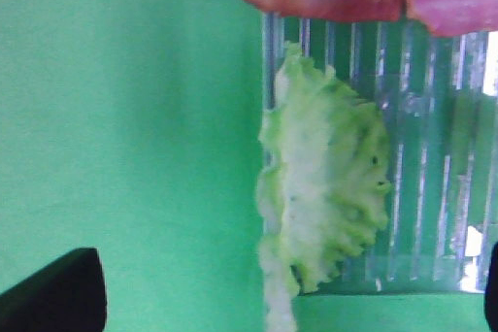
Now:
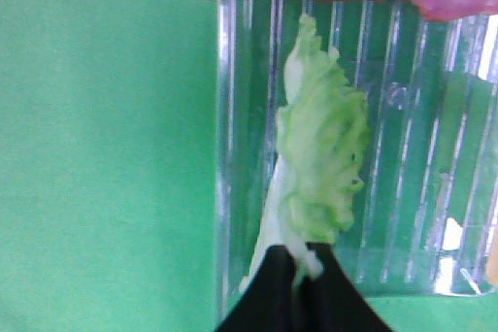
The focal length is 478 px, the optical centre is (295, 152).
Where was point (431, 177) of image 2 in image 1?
[450, 178]
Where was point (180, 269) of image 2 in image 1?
[224, 268]
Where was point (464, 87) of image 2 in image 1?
[472, 96]
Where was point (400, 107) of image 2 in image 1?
[416, 114]
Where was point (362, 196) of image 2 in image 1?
[390, 197]
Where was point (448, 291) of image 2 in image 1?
[474, 288]
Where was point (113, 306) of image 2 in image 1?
[164, 304]
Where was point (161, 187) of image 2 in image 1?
[209, 192]
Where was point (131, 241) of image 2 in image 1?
[182, 242]
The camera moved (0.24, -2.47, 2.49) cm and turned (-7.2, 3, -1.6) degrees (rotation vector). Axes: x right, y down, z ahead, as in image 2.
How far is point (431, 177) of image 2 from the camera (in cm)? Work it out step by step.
Match in image 1: (450, 178)
Lens distortion: small
With the camera's turn undone = (450, 178) rotated by (7.2, -3, 1.6) degrees = (423, 122)
Disparity in y = 122 - 177 = -55 px
Pixels from centre = 122 - 152 = -30 px
Depth = (focal length * move down - pixels from centre * move ahead) / disparity = (478 * (-2.47) - (-30) * 2.49) / (-55) = (-1180.66 - (-74.7)) / (-55) = -1105.96 / (-55) = 20.1 cm
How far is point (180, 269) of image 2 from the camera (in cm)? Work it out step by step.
Match in image 1: (224, 268)
Lens distortion: small
With the camera's turn undone = (224, 268) rotated by (7.2, -3, 1.6) degrees = (198, 204)
Disparity in y = 204 - 269 = -65 px
Pixels from centre = 204 - 152 = 52 px
Depth = (focal length * move down - pixels from centre * move ahead) / disparity = (478 * (-2.47) - 52 * 2.49) / (-65) = (-1180.66 - 129.48) / (-65) = -1310.14 / (-65) = 20.2 cm
